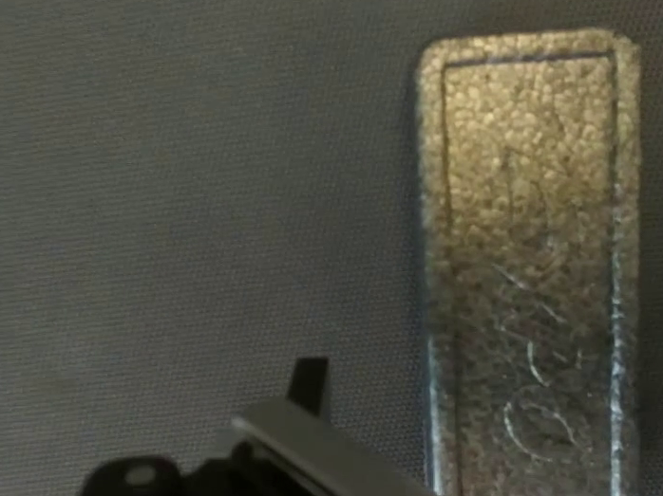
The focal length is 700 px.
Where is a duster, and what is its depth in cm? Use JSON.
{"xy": [531, 225], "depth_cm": 16.1}
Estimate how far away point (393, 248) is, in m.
0.179
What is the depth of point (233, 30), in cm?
17.2
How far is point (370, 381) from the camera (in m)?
0.187
